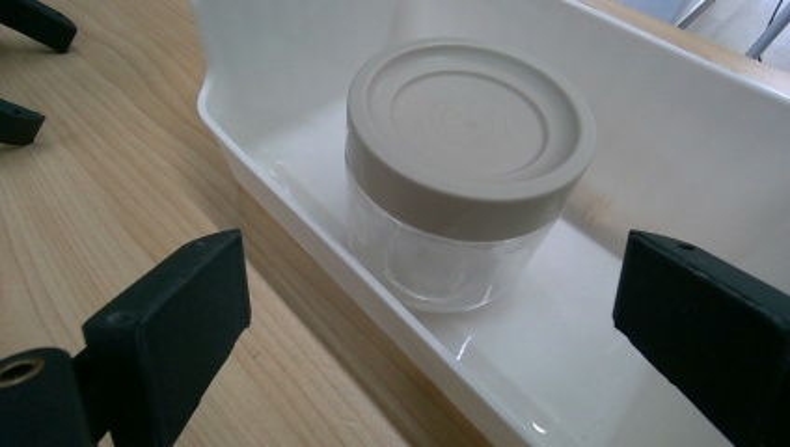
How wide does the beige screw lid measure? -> 7.0 cm
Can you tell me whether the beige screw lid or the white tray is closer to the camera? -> The beige screw lid
